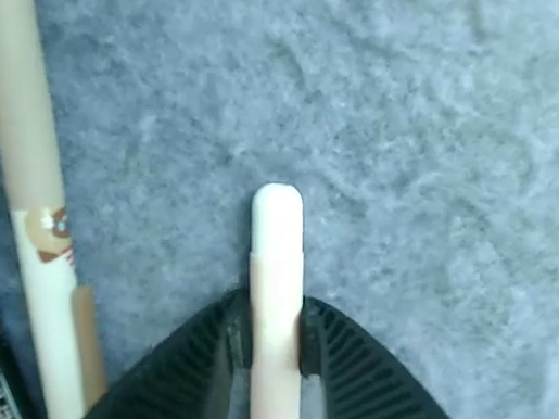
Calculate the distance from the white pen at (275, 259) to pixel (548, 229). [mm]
About 73 mm

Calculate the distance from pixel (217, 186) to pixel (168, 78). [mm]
About 28 mm

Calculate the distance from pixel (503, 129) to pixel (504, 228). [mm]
About 26 mm

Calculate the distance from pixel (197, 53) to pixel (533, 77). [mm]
About 82 mm

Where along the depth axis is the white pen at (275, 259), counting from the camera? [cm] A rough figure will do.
About 12 cm

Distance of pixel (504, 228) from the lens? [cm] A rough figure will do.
About 13 cm

